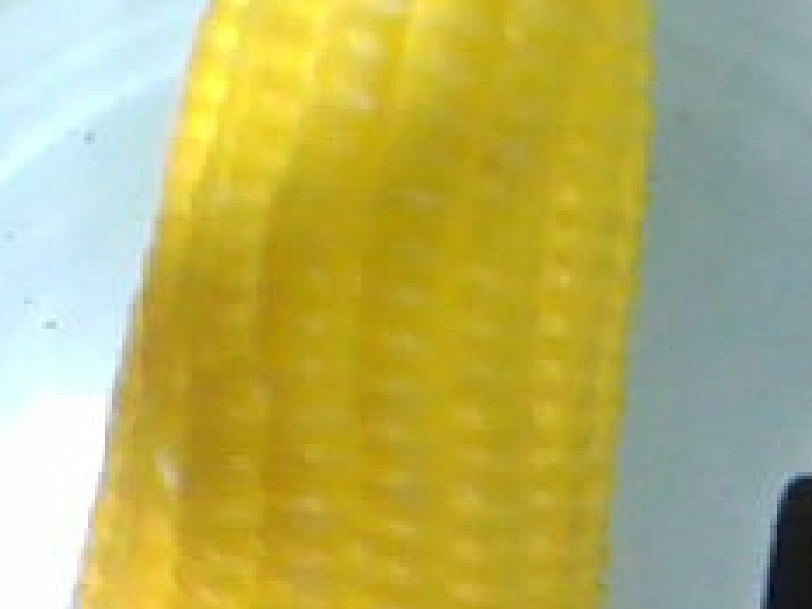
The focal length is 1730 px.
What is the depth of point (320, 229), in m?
0.137
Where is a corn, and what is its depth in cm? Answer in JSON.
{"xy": [341, 568], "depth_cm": 13.6}
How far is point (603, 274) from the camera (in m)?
0.145
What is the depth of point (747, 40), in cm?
17.6
